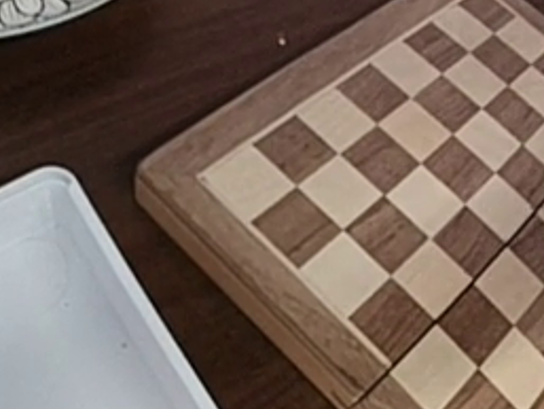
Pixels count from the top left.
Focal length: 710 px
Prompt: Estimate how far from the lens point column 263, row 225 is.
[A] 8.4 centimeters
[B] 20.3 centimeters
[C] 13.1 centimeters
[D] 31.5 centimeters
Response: [D]

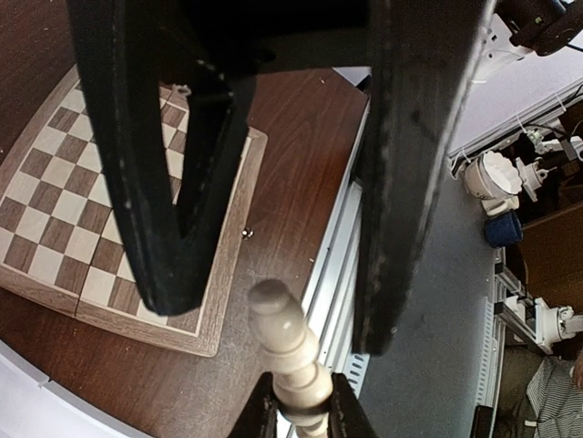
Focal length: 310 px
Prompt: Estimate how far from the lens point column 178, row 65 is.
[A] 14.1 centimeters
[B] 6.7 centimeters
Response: [B]

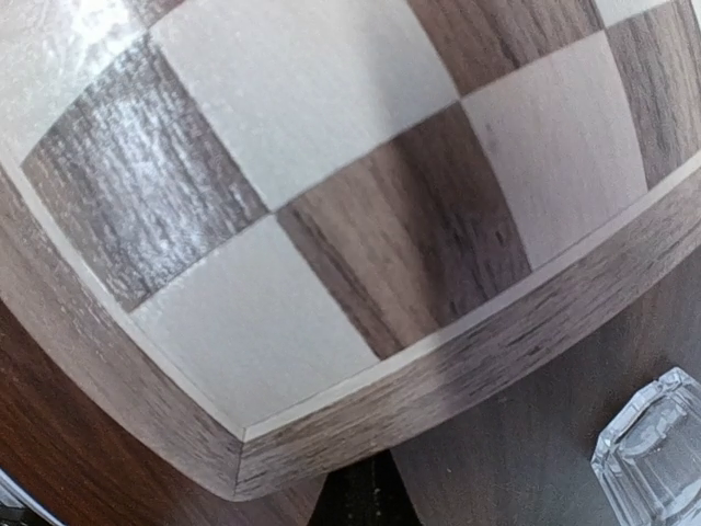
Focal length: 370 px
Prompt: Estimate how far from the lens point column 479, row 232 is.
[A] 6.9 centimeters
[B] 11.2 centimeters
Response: [A]

